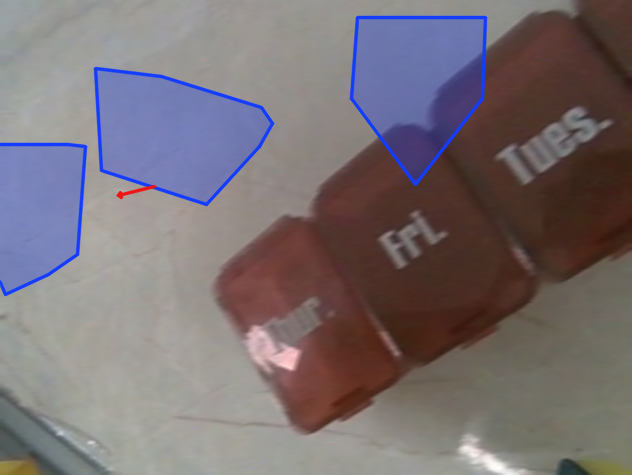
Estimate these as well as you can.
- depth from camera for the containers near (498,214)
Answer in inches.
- Approximately 4.2 in.
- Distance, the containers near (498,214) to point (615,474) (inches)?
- Approximately 1.7 in.
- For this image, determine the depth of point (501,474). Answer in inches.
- Approximately 5.0 in.
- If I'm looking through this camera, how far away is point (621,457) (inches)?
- Approximately 4.6 in.
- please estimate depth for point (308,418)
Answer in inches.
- Approximately 4.7 in.
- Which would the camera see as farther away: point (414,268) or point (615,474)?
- Point (414,268).
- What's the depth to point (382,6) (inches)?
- Approximately 5.3 in.
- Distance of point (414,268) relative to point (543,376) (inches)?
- Approximately 1.5 in.
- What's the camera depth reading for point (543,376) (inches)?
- Approximately 4.8 in.
